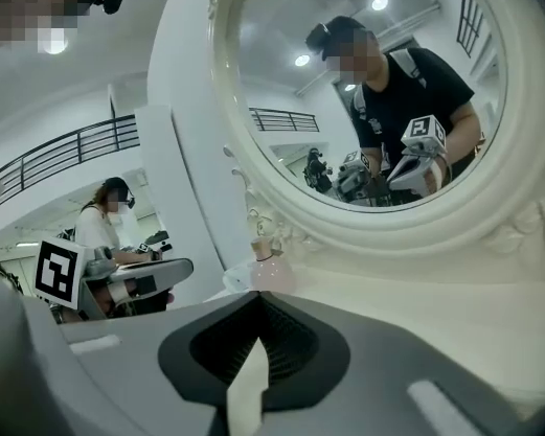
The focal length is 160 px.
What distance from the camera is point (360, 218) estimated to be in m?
0.203

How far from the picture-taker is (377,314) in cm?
15.4

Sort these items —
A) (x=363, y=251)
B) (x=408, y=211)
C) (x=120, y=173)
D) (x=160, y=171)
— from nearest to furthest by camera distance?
(x=408, y=211)
(x=363, y=251)
(x=160, y=171)
(x=120, y=173)

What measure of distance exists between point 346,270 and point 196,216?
0.909m

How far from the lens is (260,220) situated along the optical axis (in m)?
0.365

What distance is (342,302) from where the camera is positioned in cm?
19.6

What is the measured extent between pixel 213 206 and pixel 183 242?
334 millimetres

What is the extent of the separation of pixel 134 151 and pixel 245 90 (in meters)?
3.238

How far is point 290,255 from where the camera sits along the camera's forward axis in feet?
1.123

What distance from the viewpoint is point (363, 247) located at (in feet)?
0.646

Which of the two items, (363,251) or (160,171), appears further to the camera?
(160,171)

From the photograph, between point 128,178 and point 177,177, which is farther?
point 128,178

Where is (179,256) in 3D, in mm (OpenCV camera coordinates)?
(-556, 234, 849)

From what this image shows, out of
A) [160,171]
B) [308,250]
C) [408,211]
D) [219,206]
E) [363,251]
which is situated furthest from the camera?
[160,171]

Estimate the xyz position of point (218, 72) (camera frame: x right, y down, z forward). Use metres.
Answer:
(-0.128, -0.352, 0.288)

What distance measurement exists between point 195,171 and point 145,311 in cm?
82.9

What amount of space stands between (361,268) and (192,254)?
3.043ft

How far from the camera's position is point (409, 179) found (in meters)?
0.165

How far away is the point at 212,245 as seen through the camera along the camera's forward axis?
96.5 cm

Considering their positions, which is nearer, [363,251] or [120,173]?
[363,251]

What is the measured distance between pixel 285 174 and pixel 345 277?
0.721 feet

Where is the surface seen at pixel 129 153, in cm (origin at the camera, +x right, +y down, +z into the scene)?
(-259.6, -118.6, 213.7)

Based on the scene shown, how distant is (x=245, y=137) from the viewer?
1.058 feet
